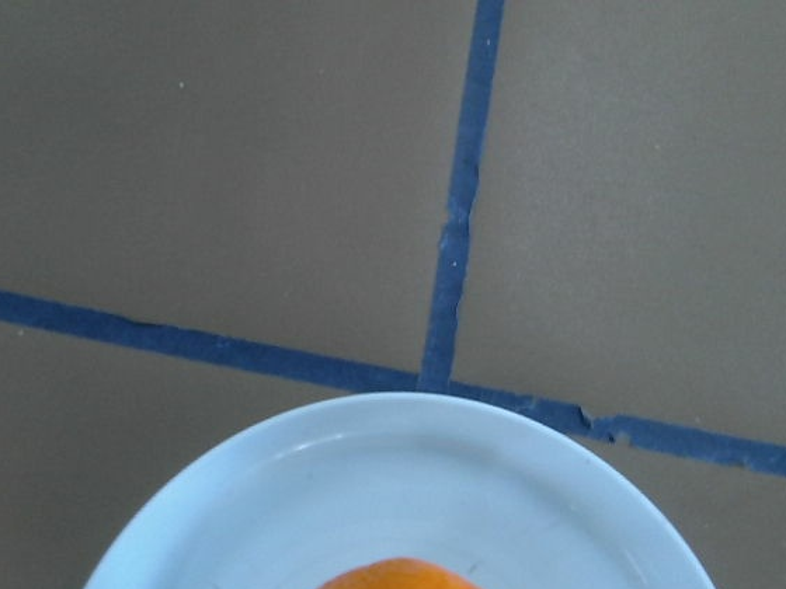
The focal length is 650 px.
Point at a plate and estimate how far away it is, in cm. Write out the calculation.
Position in the image: (333, 487)
Opposite edges: (121, 532), (677, 532)
Span in the image = 677 − 121 = 556 px
Actual span ≈ 15.7 cm
Depth = focal length × actual span / span in the image = 650 × 15.7 / 556 = 18.4 cm
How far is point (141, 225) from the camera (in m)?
0.214
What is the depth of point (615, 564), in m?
0.187
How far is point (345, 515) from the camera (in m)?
0.192
